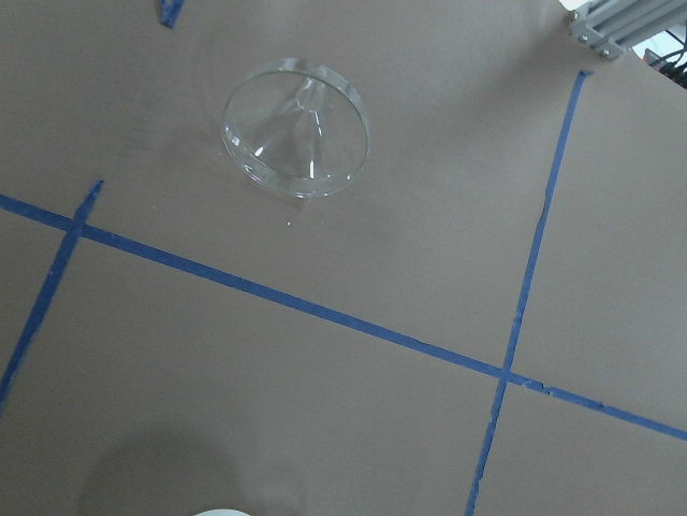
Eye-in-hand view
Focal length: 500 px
Query: Give me the range from the camera to the spot at column 590, row 270.
Result: 53.2 cm
Query: What is the true 3D distance from the spot at column 472, row 441 to the spot at column 492, row 410?
Result: 3.5 cm
Query: Can you tell how far the spot at column 385, row 198 is from the camera?
Result: 45.5 cm
Query: Which is nearest the camera out of the spot at column 336, row 498 and the spot at column 525, row 167?
Result: the spot at column 336, row 498
